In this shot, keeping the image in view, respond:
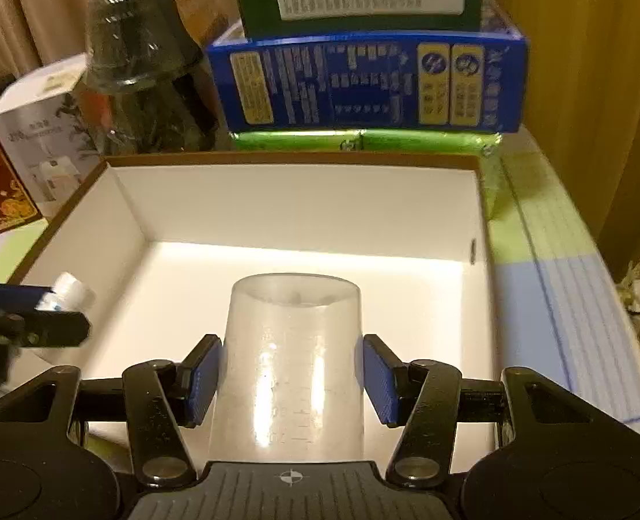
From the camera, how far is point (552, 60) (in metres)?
0.51

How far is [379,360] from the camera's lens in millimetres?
111

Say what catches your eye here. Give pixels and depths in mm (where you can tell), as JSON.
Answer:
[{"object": "bottle", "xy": [69, 288]}, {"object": "clear plastic cup", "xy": [291, 360]}, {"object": "checked tablecloth", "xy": [563, 292], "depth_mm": 349}]

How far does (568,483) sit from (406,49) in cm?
33.3

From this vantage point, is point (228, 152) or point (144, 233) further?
point (144, 233)

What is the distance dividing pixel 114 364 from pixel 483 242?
0.31 m

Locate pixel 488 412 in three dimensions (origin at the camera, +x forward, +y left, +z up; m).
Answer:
(0.084, -0.036, -0.033)

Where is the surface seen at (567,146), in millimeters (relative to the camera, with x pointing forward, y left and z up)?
(613, -414, 181)

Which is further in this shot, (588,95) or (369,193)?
(588,95)

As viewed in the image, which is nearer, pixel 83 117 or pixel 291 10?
pixel 291 10

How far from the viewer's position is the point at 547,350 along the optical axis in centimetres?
31.4

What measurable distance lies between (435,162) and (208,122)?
0.783ft

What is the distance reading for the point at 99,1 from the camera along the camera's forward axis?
11.80 inches

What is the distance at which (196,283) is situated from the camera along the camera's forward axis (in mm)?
402

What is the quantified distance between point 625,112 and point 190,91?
2.195ft

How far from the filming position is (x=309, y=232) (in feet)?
1.28

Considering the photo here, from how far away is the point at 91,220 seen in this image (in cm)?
35.9

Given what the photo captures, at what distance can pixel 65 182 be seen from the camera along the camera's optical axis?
0.45 metres
